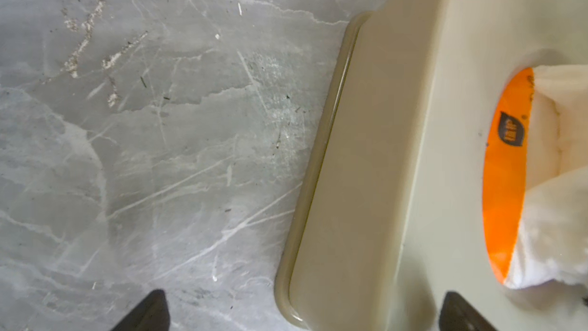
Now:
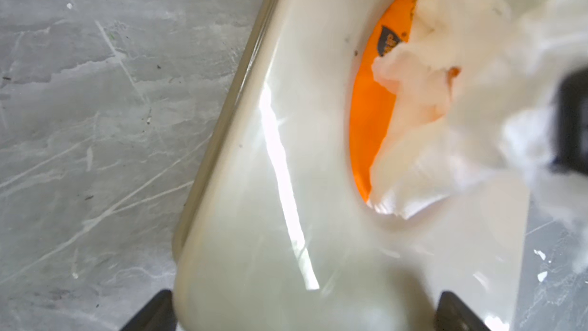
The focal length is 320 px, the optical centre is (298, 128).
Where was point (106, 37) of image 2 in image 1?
[246, 66]
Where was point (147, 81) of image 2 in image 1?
[278, 109]
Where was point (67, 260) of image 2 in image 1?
[209, 264]
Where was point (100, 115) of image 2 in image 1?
[239, 137]
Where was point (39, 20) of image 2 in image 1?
[193, 48]
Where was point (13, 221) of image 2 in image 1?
[168, 225]
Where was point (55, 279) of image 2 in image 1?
[199, 279]
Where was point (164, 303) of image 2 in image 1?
on the gripper
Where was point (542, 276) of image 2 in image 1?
out of view
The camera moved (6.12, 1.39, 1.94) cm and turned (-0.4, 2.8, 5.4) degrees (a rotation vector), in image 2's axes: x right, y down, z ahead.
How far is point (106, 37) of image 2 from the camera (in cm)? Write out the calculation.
Same point in image 1: (246, 66)
Lens distortion: small
Corrected for the turn = (246, 66) rotated by (0.4, -2.8, -5.4) degrees = (224, 69)
Disparity in x = 224 − 106 = 118 px
Pixels from centre = 224 − 298 = -74 px
Depth = (focal length × move right − pixels from centre × move ahead) / disparity = (320 × 6.12 − (-74) × 1.94) / 118 = (1958.4 − (-143.56)) / 118 = 2101.96 / 118 = 17.8 cm
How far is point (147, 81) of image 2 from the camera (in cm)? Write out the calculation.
Same point in image 1: (278, 109)
Lens distortion: small
Corrected for the turn = (278, 109) rotated by (0.4, -2.8, -5.4) degrees = (260, 109)
Disparity in x = 260 − 147 = 113 px
Pixels from centre = 260 − 298 = -38 px
Depth = (focal length × move right − pixels from centre × move ahead) / disparity = (320 × 6.12 − (-38) × 1.94) / 113 = (1958.4 − (-73.72)) / 113 = 2032.12 / 113 = 18.0 cm
